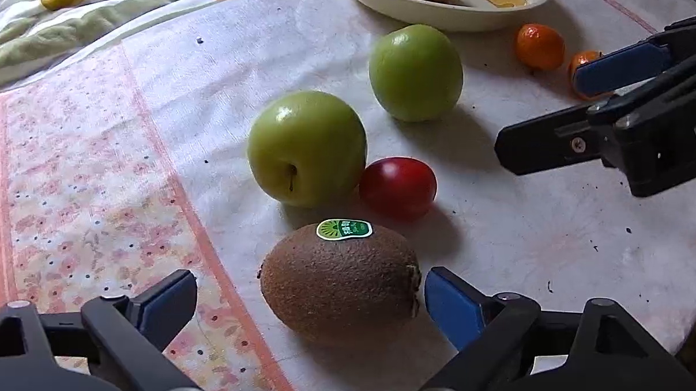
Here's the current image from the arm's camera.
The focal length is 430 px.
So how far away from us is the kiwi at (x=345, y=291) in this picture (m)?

Depth: 0.144 meters.

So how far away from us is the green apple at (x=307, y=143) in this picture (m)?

Depth: 0.179 meters.

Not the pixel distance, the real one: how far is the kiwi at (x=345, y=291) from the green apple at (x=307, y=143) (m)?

~0.065 meters

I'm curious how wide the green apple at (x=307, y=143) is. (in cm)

Maybe 5.3 centimeters.

